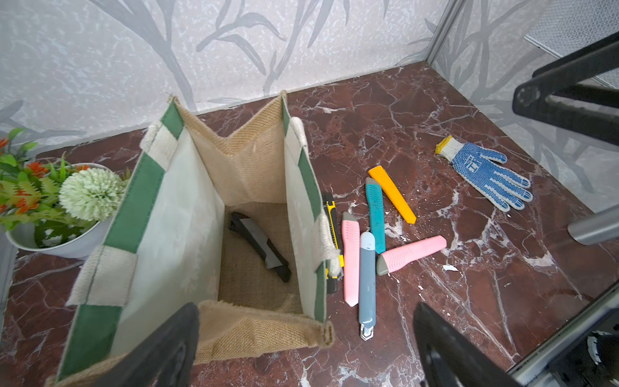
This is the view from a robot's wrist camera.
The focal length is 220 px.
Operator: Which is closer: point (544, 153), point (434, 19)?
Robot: Point (544, 153)
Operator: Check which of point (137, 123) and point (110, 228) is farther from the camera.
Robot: Point (137, 123)
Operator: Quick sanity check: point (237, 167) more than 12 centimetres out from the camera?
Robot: Yes
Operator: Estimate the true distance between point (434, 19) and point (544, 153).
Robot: Roughly 50 centimetres
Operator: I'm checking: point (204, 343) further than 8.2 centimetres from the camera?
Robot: Yes
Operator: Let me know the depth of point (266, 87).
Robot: Roughly 63 centimetres
